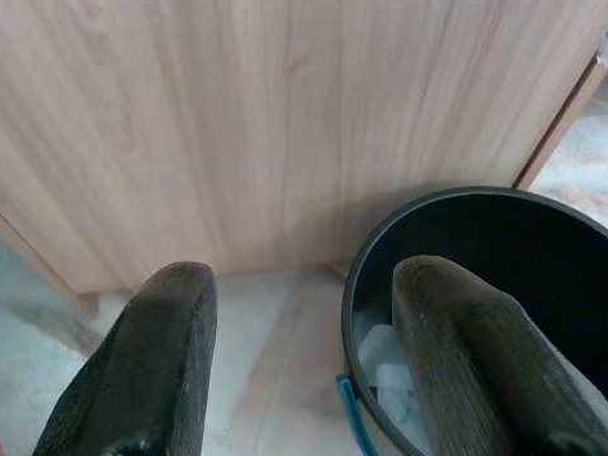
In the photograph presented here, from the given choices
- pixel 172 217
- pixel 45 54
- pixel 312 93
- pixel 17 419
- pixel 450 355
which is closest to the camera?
pixel 450 355

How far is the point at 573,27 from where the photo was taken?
405mm

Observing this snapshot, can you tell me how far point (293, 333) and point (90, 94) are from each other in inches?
18.11

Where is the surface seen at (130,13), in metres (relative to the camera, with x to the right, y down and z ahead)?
(-0.110, -0.136, 0.327)

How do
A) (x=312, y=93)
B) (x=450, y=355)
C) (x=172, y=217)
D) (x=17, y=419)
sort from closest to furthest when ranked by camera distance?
(x=450, y=355), (x=312, y=93), (x=172, y=217), (x=17, y=419)

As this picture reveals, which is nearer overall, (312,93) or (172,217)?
(312,93)

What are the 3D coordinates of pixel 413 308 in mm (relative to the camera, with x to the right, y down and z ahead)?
(19, 14, 92)

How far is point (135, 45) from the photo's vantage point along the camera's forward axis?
34.9cm

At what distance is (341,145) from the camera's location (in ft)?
1.581

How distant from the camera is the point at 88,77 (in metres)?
0.364

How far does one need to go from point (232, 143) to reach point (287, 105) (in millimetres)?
62

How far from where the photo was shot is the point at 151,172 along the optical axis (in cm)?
47.0

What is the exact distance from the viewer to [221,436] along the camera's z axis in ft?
2.188

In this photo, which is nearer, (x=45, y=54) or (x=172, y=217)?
(x=45, y=54)

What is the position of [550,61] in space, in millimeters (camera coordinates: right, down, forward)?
(196, -133, 433)

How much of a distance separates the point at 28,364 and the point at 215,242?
34.8 centimetres

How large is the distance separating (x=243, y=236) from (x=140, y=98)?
245 mm

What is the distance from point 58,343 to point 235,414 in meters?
0.275

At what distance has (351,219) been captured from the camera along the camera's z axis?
1.977 ft

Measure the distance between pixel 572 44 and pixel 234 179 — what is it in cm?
30.0

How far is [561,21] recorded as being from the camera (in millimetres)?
398

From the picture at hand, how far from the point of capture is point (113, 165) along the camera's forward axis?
17.78 inches
